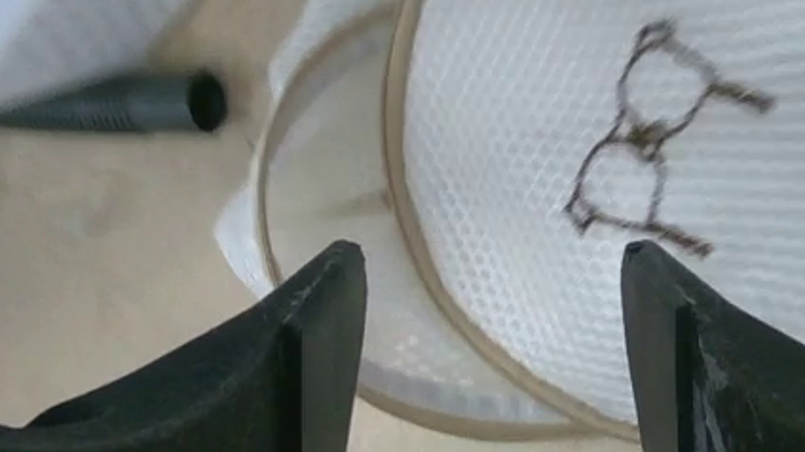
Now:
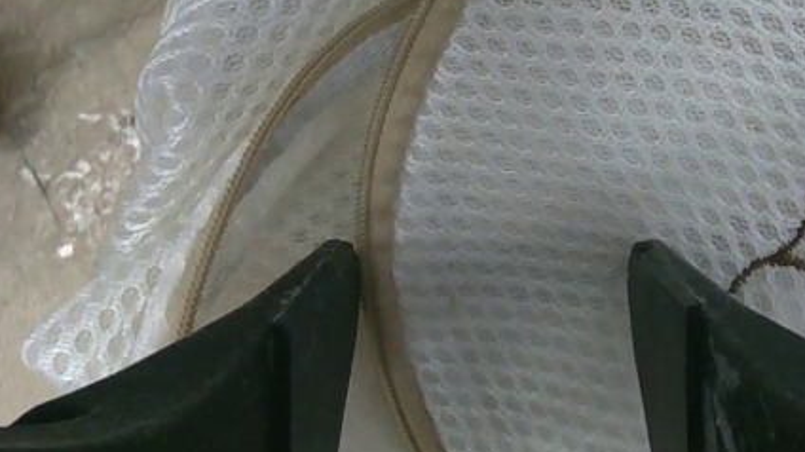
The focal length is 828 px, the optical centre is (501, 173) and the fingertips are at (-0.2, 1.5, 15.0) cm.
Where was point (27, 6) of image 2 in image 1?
[244, 47]
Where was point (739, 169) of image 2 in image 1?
[584, 80]
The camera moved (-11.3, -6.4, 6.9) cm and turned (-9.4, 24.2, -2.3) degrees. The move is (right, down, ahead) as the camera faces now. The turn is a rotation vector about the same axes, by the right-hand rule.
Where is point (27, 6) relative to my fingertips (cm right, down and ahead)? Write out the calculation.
In image 1: (244, 47)
Lens distortion: small
With the camera's turn undone = (244, 47) rotated by (9.4, -24.2, 2.3) degrees = (-247, -179)
Shift in x = -247 - 27 = -274 px
Pixels from centre = -247 - 501 = -748 px
Depth = (focal length * move right - pixels from centre * move ahead) / shift = (828 * (-11.3) - (-748) * 6.9) / (-274) = (-9356.4 - (-5161.2)) / (-274) = -4195.2 / (-274) = 15.3 cm
Right of the camera = (x - centre x) * depth / focal length = (27 - 501) * 15.3 / 828 = -8.8 cm
Down from the camera = (y - centre y) * depth / focal length = (6 - 173) * 15.3 / 828 = -3.1 cm
From the fingertips = (right, down, depth) - fingertips = (-8.8, -3.1, 15.3) - (-0.2, 1.5, 15.0) = (-8.6, -4.6, 0.3) cm
Between the fingers? no
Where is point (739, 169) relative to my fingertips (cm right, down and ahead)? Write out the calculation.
In image 1: (584, 80)
Lens distortion: small
With the camera's turn undone = (584, 80) rotated by (9.4, -24.2, 2.3) degrees = (227, -75)
Shift in x = 227 - 739 = -512 px
Pixels from centre = 227 - 501 = -274 px
Depth = (focal length * move right - pixels from centre * move ahead) / shift = (828 * (-11.3) - (-274) * 6.9) / (-512) = (-9356.4 - (-1890.6)) / (-512) = -7465.8 / (-512) = 14.6 cm
Right of the camera = (x - centre x) * depth / focal length = (739 - 501) * 14.6 / 828 = 4.2 cm
Down from the camera = (y - centre y) * depth / focal length = (169 - 173) * 14.6 / 828 = -0.1 cm
From the fingertips = (right, down, depth) - fingertips = (4.2, -0.1, 14.6) - (-0.2, 1.5, 15.0) = (4.4, -1.6, -0.4) cm
Between the fingers? maybe
